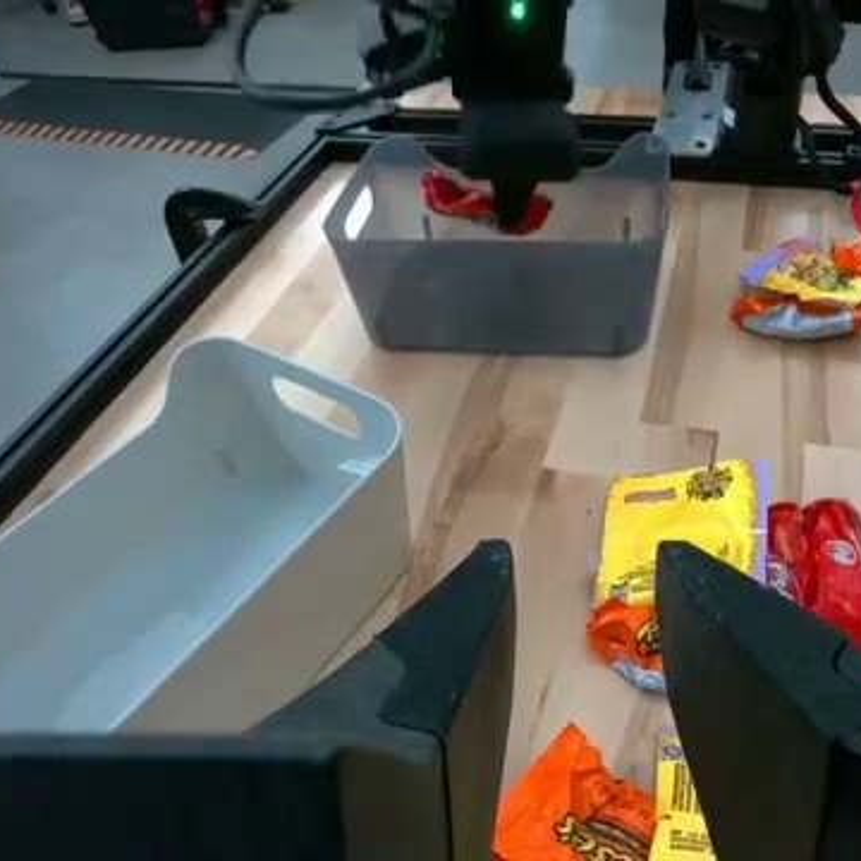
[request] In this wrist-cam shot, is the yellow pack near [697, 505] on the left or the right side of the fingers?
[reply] Right.
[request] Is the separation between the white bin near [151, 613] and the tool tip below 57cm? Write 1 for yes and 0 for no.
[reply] 1
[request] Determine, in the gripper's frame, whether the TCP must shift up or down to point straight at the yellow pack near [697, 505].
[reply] Down.
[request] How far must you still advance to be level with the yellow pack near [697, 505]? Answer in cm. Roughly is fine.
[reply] 23cm.
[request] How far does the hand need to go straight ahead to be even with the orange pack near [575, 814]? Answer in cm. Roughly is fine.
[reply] 11cm.
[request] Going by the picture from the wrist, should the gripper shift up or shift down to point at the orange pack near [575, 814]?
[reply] Down.
